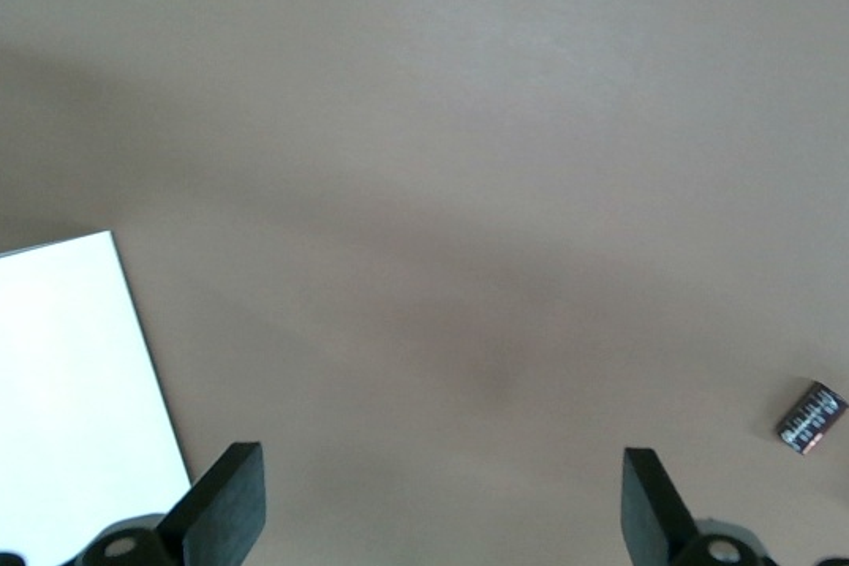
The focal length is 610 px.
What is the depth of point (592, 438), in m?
0.566
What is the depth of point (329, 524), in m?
0.589
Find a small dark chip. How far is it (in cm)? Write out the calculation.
Pixel: (821, 407)
Edges: (788, 443), (832, 393)
Apparent span = sqrt((832 - 788)^2 + (443 - 393)^2) = 67 px
Actual span: about 5.8 cm
Depth = focal length * actual span / apparent span = 610 * 5.8 / 67 = 52.8 cm
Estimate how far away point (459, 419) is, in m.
0.565
